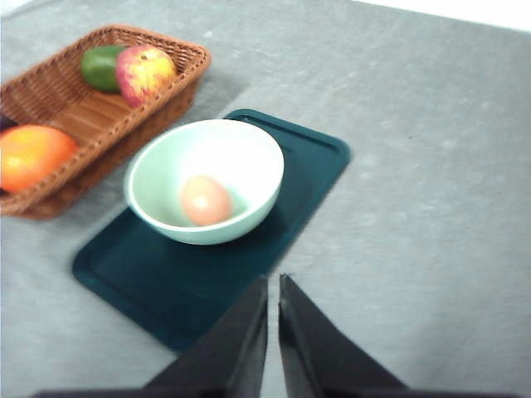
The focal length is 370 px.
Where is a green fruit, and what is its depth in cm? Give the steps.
Position in the image: (98, 62)
Opposite edges: (98, 88), (104, 46)
Size in the image = √((104 - 98)² + (88 - 46)²) = 42 px
True size ≈ 5.1 cm
Depth = focal length × true size / size in the image = 370 × 5.1 / 42 = 44.9 cm
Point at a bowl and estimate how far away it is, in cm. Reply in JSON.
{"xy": [233, 152], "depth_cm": 36.8}
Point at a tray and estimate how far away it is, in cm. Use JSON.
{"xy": [174, 286], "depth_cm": 31.7}
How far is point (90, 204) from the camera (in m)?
0.388
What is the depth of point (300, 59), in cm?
53.9
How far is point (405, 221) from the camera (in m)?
0.349
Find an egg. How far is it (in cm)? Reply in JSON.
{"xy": [205, 199], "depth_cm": 33.5}
